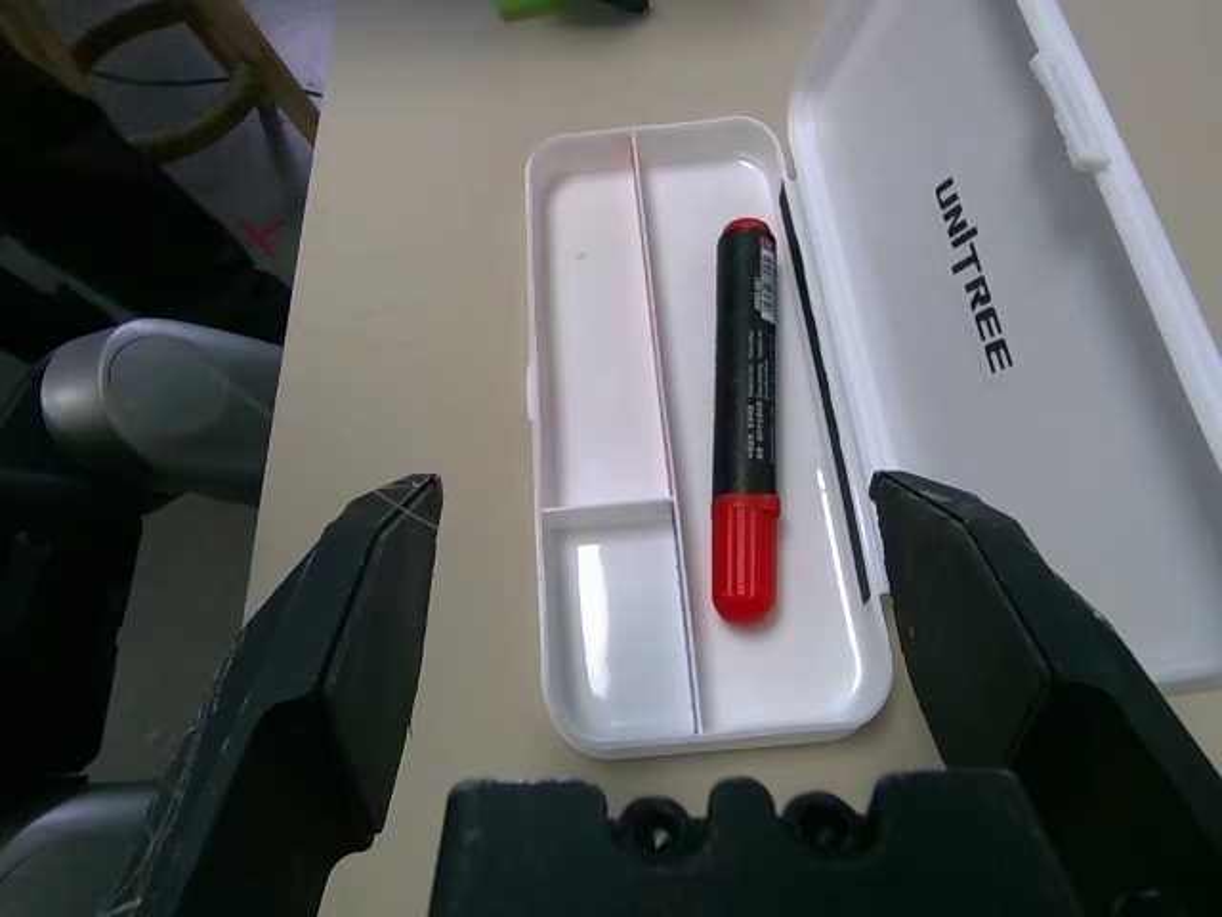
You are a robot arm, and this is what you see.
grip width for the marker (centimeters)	1.6
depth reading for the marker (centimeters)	20.5
